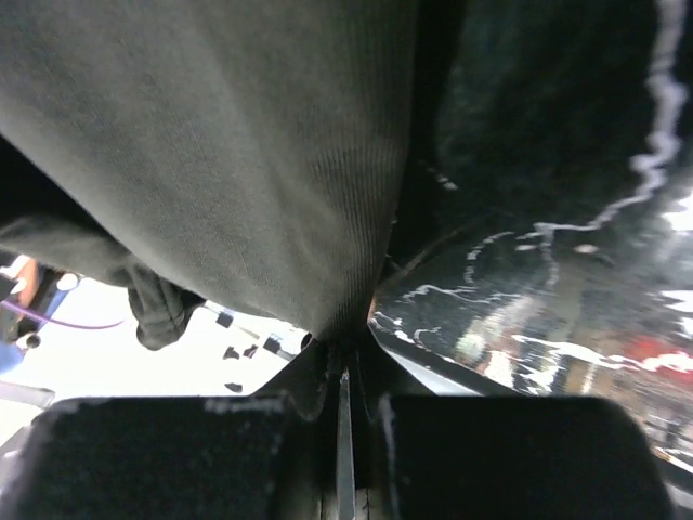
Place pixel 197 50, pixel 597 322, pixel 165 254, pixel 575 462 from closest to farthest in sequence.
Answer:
pixel 575 462, pixel 197 50, pixel 597 322, pixel 165 254

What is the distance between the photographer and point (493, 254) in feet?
0.229

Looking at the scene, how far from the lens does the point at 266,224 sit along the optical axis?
0.082 meters

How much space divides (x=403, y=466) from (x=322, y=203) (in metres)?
0.043

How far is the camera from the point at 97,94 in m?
0.065

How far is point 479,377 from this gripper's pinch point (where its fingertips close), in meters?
0.064

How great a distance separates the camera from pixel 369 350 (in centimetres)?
10.3

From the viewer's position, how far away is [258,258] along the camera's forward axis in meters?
0.095

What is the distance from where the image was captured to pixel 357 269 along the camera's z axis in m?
0.082

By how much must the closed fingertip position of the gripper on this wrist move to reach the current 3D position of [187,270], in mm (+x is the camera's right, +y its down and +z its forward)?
(-39, -18, -44)

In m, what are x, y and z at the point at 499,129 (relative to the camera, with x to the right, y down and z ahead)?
(0.015, -0.014, 0.044)

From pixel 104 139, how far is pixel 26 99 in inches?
0.46

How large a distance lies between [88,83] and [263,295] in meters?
0.060

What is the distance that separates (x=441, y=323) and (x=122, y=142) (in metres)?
0.093

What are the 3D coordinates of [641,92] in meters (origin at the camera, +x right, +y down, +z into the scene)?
(0.023, -0.014, 0.033)

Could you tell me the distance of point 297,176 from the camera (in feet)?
0.215

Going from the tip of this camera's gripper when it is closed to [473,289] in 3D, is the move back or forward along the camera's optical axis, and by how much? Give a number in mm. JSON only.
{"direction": "back", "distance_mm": 61}

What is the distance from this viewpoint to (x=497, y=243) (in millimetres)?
66

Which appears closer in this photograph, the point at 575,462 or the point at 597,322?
the point at 575,462

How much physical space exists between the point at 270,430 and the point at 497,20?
0.041m

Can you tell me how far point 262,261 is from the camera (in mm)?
95

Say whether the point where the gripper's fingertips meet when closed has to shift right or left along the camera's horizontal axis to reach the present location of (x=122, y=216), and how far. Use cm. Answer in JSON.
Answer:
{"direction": "left", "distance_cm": 4.7}

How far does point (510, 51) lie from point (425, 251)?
0.050 metres

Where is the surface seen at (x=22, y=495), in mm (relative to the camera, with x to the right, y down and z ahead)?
(-23, 16, 30)

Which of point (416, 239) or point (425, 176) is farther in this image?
point (416, 239)

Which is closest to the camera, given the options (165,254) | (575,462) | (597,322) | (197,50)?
(575,462)
